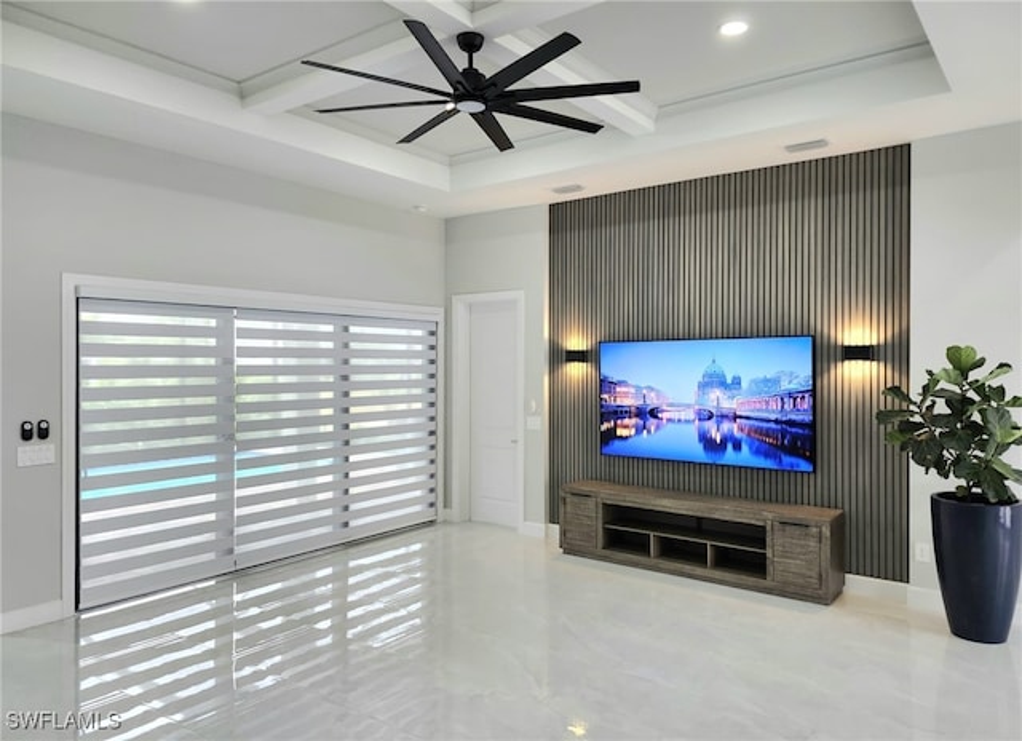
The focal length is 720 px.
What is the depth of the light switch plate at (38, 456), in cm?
403.1
